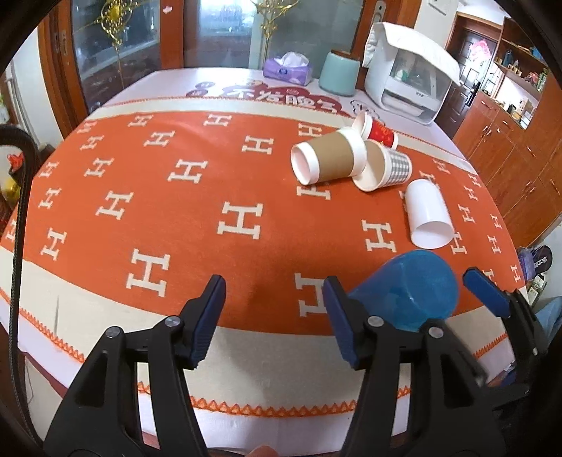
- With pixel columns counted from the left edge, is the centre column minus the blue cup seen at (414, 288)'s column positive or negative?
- negative
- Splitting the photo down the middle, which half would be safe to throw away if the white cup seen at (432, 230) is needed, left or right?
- left
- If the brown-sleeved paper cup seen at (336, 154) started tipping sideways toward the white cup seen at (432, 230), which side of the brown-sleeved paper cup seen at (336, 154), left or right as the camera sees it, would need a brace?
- right
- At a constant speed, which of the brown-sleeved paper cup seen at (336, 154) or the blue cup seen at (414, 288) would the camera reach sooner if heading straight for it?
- the blue cup
